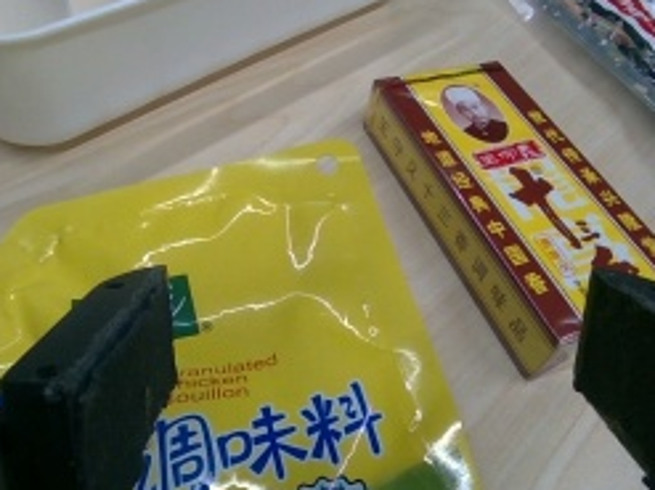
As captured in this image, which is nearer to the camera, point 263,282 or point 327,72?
point 263,282

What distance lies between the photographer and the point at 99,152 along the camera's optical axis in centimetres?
20.9

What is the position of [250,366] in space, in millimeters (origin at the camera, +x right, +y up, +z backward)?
(-20, -32, -149)

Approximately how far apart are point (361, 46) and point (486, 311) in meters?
0.149

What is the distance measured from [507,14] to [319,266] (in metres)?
0.214

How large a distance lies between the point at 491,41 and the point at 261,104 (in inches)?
5.15

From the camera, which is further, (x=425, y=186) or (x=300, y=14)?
(x=300, y=14)

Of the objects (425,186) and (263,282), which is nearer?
(263,282)

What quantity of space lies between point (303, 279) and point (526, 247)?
2.73 inches

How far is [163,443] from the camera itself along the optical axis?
0.129 meters

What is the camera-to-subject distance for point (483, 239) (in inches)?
7.03

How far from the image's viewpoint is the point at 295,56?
0.855ft

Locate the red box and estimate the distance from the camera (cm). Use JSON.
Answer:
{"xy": [526, 199], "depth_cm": 19.0}

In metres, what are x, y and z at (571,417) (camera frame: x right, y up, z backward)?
(0.073, -0.052, -0.170)

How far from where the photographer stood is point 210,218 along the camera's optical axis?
0.578ft

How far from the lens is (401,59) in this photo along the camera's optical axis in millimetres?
271

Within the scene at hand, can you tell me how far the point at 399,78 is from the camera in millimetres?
222

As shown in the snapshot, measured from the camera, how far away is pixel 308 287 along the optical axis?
0.551 ft
